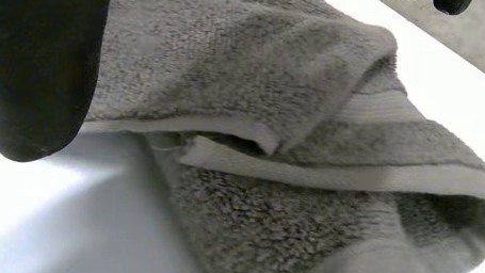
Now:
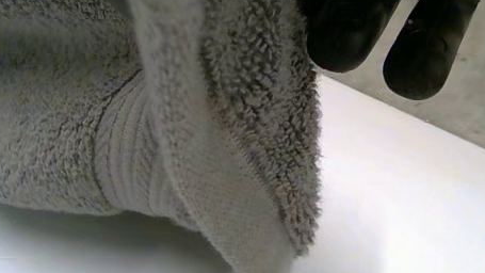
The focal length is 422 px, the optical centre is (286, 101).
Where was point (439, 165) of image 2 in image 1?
out of view
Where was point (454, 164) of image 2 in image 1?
out of view
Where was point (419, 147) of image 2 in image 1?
out of view
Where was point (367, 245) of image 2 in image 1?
out of view
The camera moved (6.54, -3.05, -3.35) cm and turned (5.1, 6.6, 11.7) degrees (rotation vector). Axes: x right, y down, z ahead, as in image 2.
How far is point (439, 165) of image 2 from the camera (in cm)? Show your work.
In image 1: out of view, so can't triangulate
Depth by eye ~ 52.3 cm
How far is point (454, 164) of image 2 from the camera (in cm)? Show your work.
In image 1: out of view, so can't triangulate
Depth by eye ~ 54.3 cm
